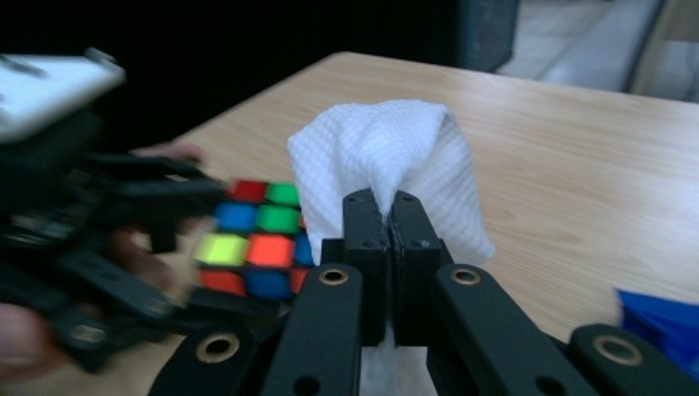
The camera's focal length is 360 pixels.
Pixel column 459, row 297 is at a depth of 0.06 m.
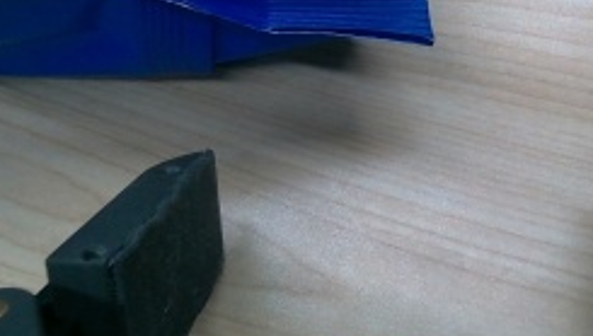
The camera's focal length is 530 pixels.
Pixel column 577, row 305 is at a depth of 0.09 m.
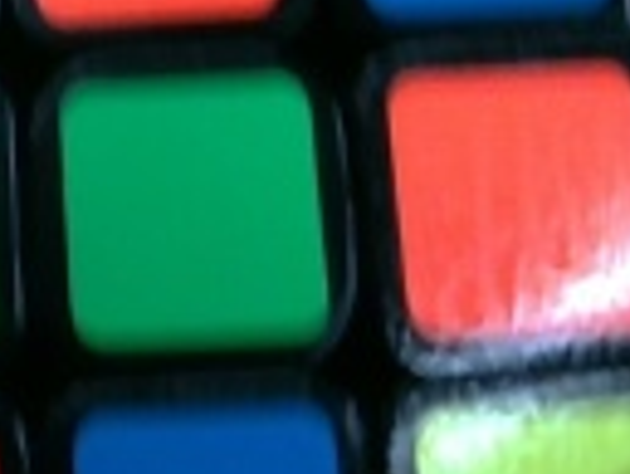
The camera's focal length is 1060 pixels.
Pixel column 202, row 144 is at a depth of 0.07 m.
